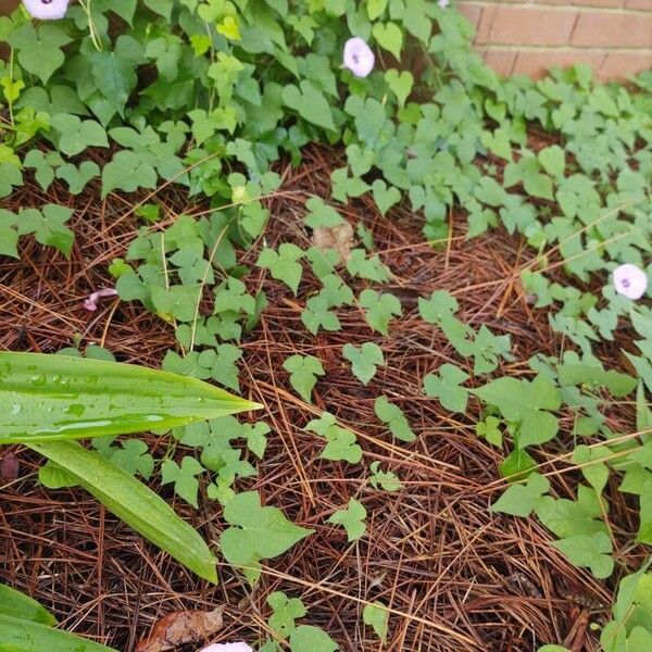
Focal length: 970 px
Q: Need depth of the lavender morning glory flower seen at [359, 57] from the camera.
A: I'd say 171 centimeters.
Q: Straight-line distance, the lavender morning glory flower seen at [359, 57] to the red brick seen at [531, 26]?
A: Estimated: 45 centimeters.
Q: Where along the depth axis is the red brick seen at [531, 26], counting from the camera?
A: Depth: 195 centimeters.
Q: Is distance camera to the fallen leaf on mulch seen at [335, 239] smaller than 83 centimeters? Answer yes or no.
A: no
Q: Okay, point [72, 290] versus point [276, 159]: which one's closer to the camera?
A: Point [72, 290] is the nearer one.
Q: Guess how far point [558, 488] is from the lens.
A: Its depth is about 142 centimeters.
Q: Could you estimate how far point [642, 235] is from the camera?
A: Somewhere near 177 centimeters.
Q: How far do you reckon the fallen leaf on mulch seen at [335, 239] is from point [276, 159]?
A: The distance is about 18 centimeters.
